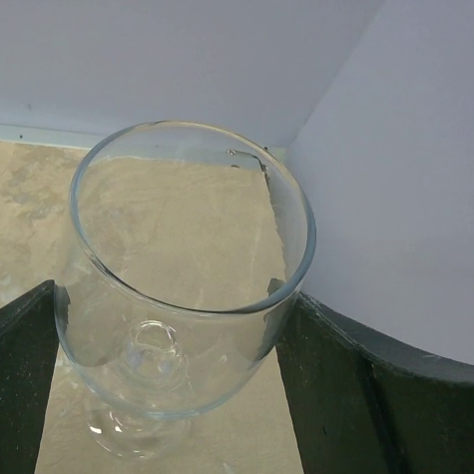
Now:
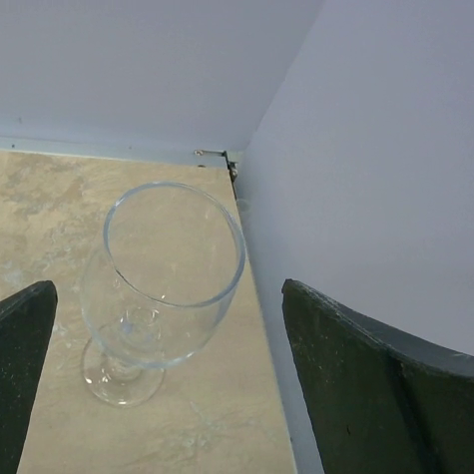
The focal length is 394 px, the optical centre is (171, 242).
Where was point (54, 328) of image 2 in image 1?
[58, 360]
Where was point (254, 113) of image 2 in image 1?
[305, 103]
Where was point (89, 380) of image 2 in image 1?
[98, 430]
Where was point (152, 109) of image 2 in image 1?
[183, 96]
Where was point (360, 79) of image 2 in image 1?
[468, 55]
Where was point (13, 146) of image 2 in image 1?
[21, 136]
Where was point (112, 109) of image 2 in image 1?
[136, 95]
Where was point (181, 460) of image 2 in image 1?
out of view
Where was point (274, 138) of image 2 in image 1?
[330, 133]
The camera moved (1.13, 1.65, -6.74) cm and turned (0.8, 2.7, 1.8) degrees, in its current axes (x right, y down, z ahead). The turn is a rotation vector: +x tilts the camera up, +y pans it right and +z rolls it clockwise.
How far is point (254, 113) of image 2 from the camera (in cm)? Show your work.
Same point in image 1: (305, 103)
Lens distortion: small
Without the rotation = (305, 103) rotated by (-0.8, -2.7, -1.8) degrees = (280, 107)
Disparity in x = 280 - 254 = 26 px
Pixels from centre = 280 - 171 = 109 px
Depth = (focal length · move right - pixels from centre · move ahead) / disparity = (394 · 1.13 - 109 · (-6.74)) / 26 = (445.22 - (-734.66)) / 26 = 1179.88 / 26 = 45.4 cm
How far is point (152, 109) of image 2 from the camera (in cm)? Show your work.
Same point in image 1: (183, 96)
Lens distortion: small
Without the rotation = (183, 96) rotated by (-0.8, -2.7, -1.8) degrees = (160, 102)
Disparity in x = 160 - 152 = 8 px, too small to triangulate
Depth ≈ 44.3 cm
